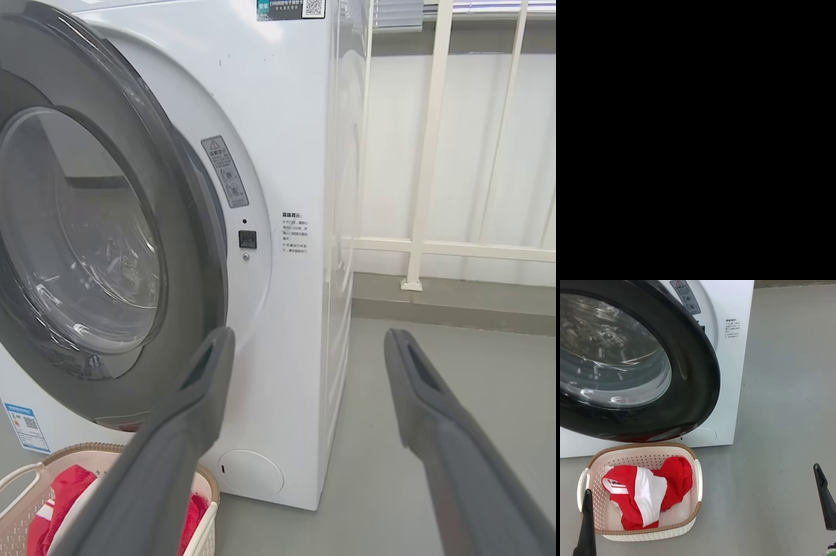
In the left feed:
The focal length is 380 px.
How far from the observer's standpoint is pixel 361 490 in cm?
63.0

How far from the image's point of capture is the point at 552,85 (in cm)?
109.8

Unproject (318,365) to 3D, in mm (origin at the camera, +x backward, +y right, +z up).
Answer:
(-473, 51, -112)

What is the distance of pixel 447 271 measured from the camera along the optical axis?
135.9 centimetres

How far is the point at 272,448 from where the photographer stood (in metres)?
0.540

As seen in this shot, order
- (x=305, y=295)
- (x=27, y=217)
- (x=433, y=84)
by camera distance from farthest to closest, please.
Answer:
(x=433, y=84)
(x=27, y=217)
(x=305, y=295)

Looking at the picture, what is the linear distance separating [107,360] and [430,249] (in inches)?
41.87

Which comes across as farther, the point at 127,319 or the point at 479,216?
the point at 479,216

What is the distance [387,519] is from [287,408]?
0.278 metres

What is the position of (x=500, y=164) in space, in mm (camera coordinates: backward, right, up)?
(-1185, 703, 360)

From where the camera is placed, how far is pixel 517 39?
102.9 cm

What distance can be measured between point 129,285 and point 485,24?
122.2 cm

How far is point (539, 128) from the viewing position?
113.7 cm

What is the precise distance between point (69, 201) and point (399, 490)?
69.3cm

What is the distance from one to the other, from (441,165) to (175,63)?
1.051 metres

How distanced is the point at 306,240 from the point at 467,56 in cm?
107.7

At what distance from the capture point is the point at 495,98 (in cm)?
114.3

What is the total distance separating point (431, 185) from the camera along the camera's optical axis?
118.8 cm

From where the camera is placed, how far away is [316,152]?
1.277 feet

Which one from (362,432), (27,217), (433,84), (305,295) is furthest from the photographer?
(433,84)

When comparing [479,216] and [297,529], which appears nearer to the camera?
[297,529]

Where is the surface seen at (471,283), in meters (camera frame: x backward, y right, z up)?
(-1.338, 0.700, -0.018)

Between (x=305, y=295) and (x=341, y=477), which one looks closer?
(x=305, y=295)
